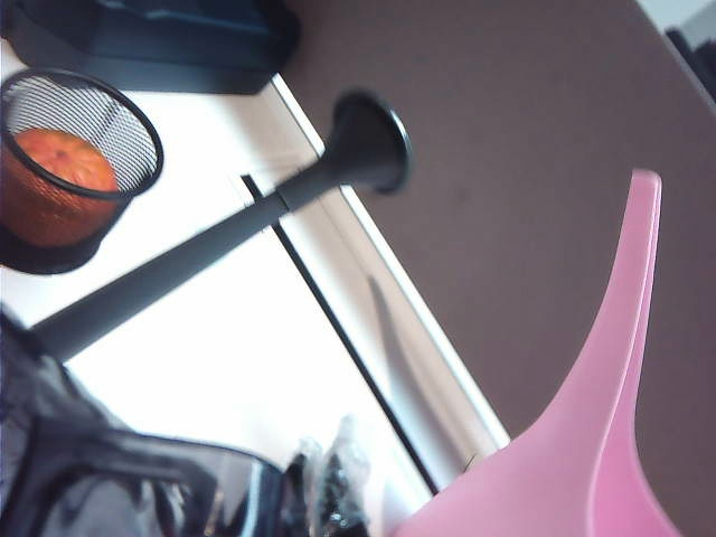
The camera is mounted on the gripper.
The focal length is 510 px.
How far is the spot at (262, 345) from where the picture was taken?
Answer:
0.432 m or so.
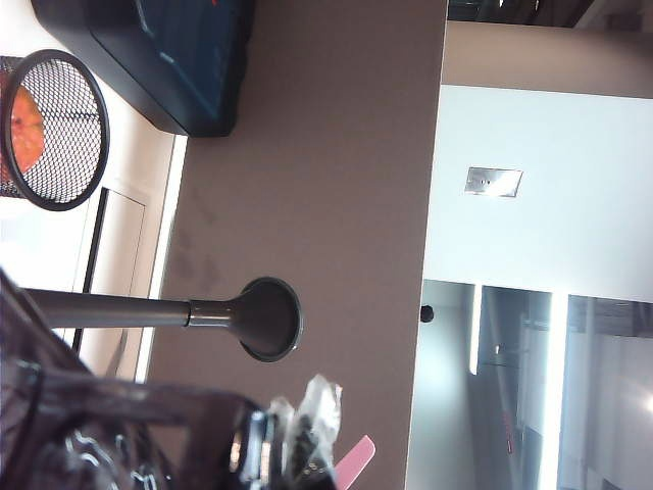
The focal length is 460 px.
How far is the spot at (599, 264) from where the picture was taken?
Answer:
2.114 m or so.
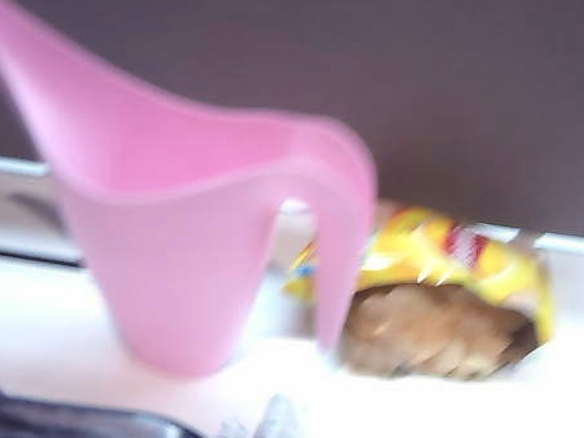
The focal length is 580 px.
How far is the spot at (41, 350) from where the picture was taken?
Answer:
0.464 m or so.
